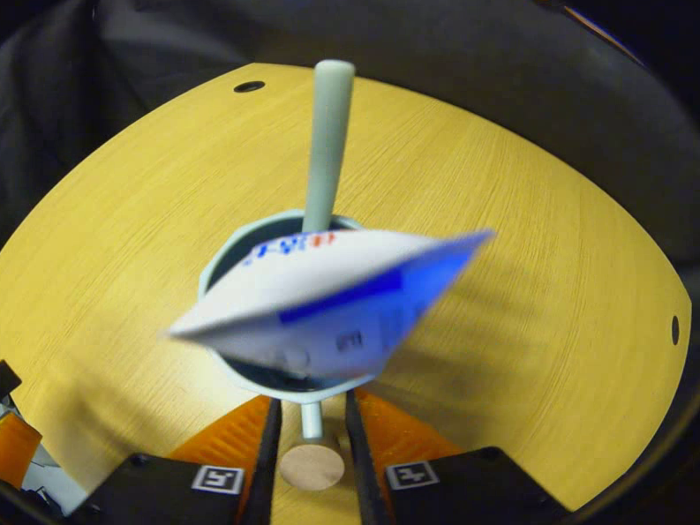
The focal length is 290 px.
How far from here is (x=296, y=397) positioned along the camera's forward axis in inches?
3.90

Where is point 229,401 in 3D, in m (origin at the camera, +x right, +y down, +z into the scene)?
(-0.088, 0.120, 0.178)

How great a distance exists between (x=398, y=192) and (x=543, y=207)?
7.60 inches

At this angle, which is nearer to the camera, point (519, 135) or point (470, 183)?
point (470, 183)

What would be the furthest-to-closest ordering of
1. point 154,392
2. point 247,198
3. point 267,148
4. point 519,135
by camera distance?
1. point 519,135
2. point 267,148
3. point 247,198
4. point 154,392

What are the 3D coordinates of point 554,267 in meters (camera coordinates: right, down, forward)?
(0.223, 0.003, 0.248)

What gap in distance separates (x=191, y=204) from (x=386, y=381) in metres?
0.268

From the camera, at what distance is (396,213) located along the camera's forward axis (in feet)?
0.878

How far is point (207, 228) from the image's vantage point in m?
0.248

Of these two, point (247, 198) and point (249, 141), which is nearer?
point (247, 198)

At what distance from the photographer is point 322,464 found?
0.299 ft

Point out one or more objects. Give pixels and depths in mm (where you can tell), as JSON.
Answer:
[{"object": "toothbrush", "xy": [329, 139]}, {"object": "coaster", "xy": [312, 467], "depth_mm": 90}, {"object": "toothpaste", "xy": [325, 298]}]

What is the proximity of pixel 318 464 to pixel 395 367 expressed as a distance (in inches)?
4.70

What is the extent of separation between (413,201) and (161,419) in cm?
32.7

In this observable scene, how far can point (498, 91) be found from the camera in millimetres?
310

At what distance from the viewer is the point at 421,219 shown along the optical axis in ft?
0.872

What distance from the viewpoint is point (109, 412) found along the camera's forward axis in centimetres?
15.2

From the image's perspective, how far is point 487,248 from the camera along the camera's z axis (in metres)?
0.255
